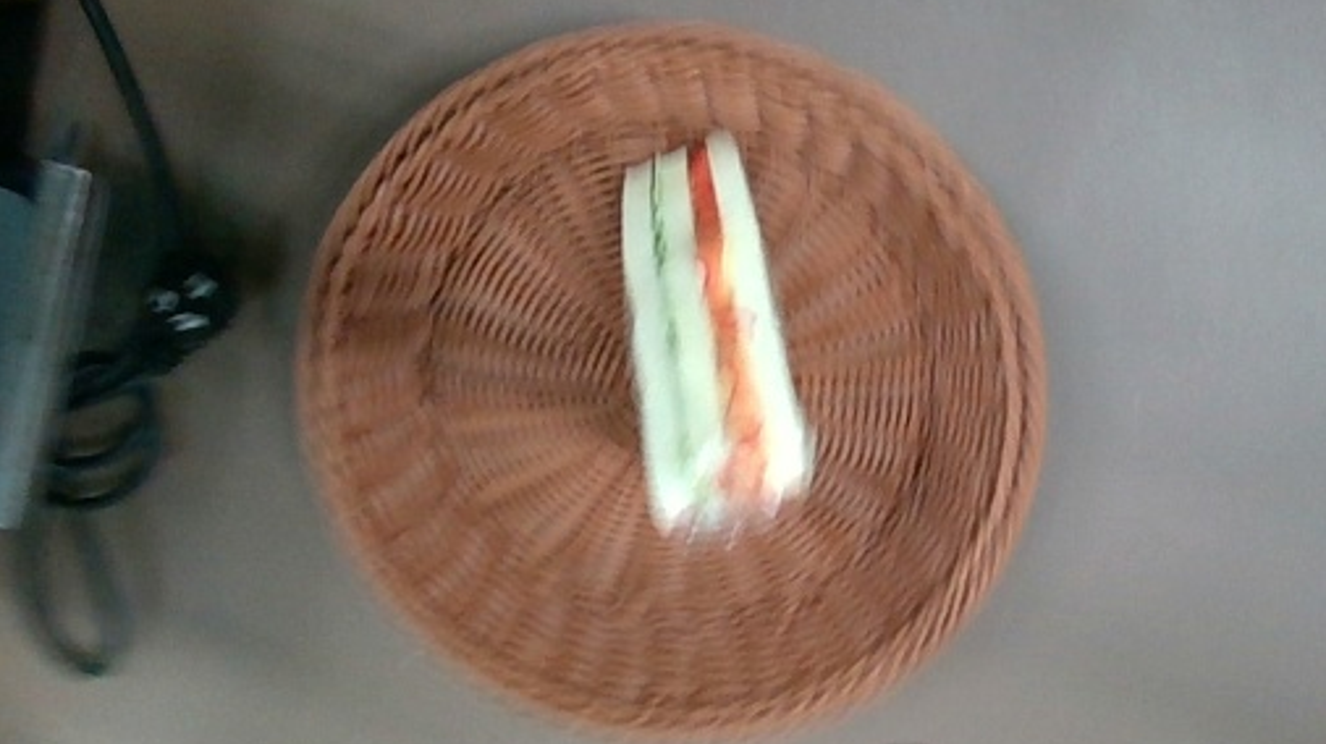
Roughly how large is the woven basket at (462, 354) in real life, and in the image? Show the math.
Real span ≈ 28.5 cm
Edges: (413, 118), (937, 642)
Span in pixels = √((937 − 413)² + (642 − 118)²) = 741 px
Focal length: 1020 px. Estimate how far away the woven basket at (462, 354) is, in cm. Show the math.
Depth = focal length × real span ÷ span in pixels = 1020 × 28.5 ÷ 741 = 39.2 cm
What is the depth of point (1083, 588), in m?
0.453
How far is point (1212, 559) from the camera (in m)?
0.446
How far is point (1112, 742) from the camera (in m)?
0.470
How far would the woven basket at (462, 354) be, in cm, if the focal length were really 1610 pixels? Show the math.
Depth = focal length × real span ÷ span in pixels = 1610 × 28.5 ÷ 741 = 61.9 cm
